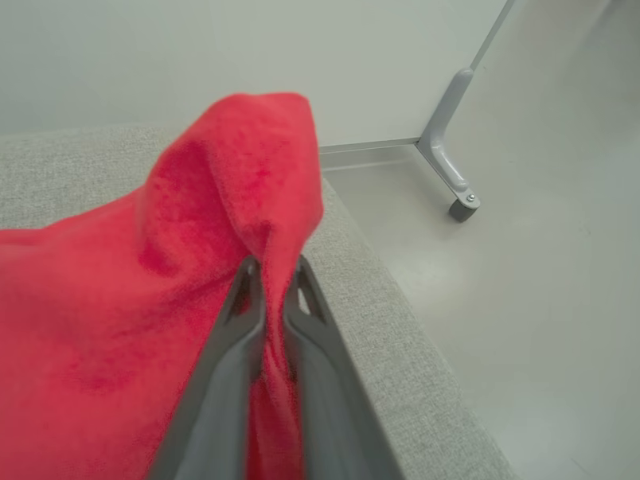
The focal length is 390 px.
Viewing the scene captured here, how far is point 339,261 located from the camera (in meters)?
0.271

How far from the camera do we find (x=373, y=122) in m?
0.792

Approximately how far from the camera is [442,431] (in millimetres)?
219

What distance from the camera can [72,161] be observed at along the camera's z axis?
9.39 inches

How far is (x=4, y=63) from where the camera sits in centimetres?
40.2

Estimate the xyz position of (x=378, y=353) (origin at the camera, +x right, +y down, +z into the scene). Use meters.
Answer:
(0.033, 0.066, 0.235)

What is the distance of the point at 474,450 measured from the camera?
0.727 feet

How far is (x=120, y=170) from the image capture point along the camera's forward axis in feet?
0.806

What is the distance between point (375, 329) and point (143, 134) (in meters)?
0.215

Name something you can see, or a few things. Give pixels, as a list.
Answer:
- garment [29,347]

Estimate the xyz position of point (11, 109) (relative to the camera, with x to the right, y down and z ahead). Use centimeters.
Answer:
(-39.7, -17.0, 44.5)

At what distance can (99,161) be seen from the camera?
245mm
